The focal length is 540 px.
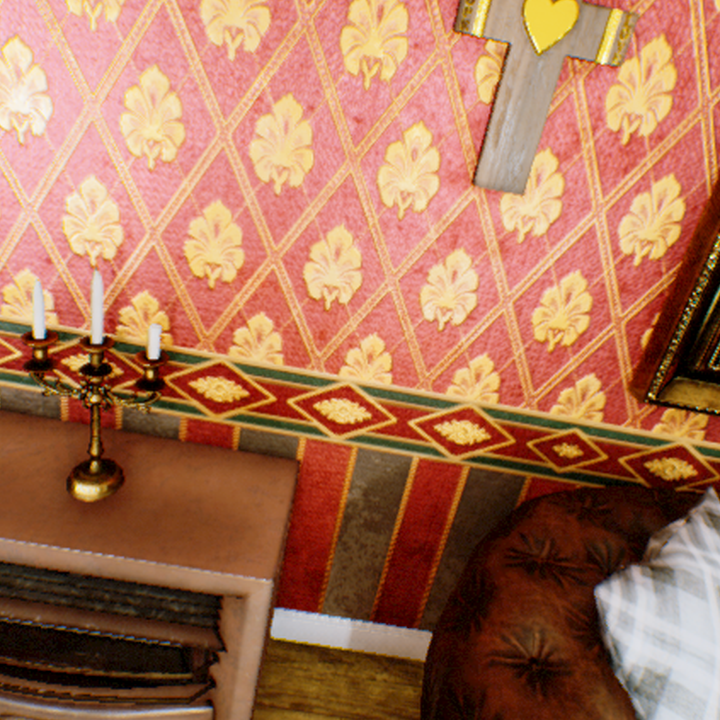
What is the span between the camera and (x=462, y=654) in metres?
1.30

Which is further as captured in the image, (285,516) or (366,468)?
(366,468)

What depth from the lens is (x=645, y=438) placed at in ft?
6.09

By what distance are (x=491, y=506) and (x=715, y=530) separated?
2.31 feet

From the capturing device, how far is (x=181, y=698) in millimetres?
1738

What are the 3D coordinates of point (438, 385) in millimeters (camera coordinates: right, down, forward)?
(259, 76, 1793)

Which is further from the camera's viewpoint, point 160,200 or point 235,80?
point 160,200

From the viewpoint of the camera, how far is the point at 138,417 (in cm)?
190

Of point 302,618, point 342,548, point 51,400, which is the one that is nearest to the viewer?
point 51,400

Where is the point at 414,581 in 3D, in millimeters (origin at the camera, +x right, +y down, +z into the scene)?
(216, 847, 2202)

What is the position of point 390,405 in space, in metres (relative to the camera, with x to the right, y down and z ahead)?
(0.10, 0.14, 1.84)

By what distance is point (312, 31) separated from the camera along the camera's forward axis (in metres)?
1.33

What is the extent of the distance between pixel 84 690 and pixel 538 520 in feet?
4.74

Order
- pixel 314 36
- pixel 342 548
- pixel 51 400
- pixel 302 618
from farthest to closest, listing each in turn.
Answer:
1. pixel 302 618
2. pixel 342 548
3. pixel 51 400
4. pixel 314 36

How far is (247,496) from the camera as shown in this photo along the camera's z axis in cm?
175

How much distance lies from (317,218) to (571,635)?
123 cm

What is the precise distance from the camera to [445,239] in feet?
5.13

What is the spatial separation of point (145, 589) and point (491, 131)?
161 centimetres

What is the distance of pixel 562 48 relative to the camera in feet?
4.21

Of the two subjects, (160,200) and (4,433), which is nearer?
(160,200)

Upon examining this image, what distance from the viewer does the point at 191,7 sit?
1.31 m

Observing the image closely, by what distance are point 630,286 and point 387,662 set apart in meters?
1.78

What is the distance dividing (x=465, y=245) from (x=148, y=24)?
3.37 feet
